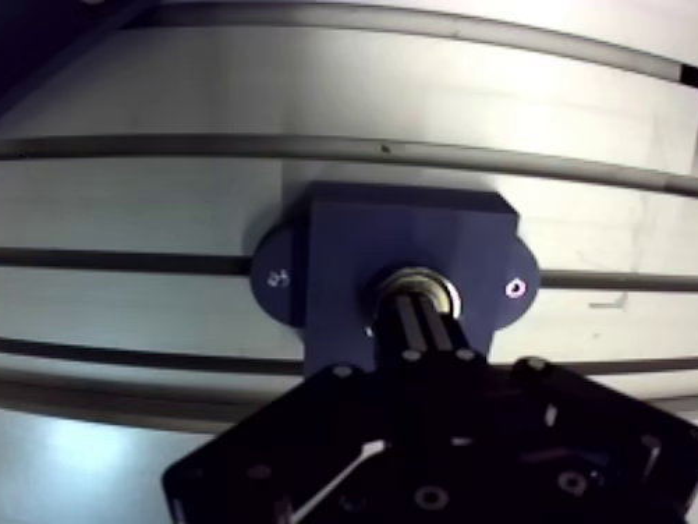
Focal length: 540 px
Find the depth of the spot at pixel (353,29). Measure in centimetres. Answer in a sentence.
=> The depth of the spot at pixel (353,29) is 18 centimetres.
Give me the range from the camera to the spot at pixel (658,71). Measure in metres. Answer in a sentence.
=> Measured from the camera, the spot at pixel (658,71) is 0.20 metres away.
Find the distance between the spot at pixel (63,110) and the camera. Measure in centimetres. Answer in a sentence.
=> In this image, the depth of the spot at pixel (63,110) is roughly 18 centimetres.
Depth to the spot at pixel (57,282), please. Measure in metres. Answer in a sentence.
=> From where the picture was taken, the spot at pixel (57,282) is about 0.21 metres away.
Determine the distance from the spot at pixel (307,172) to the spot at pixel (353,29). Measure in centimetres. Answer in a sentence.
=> As the crow flies, the spot at pixel (307,172) to the spot at pixel (353,29) is 6 centimetres.
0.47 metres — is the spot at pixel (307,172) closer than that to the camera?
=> Yes
